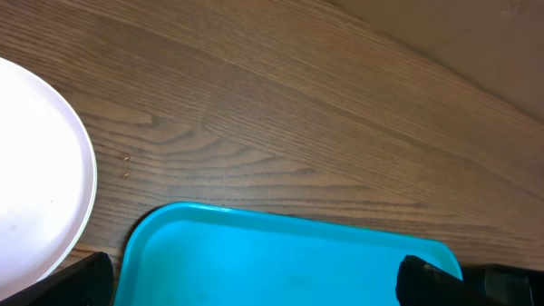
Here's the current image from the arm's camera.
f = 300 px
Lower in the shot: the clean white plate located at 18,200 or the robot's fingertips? the robot's fingertips
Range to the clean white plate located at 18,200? 0.215 m
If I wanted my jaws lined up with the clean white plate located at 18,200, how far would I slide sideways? 0.174 m to the left
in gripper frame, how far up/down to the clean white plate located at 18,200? 0.046 m down
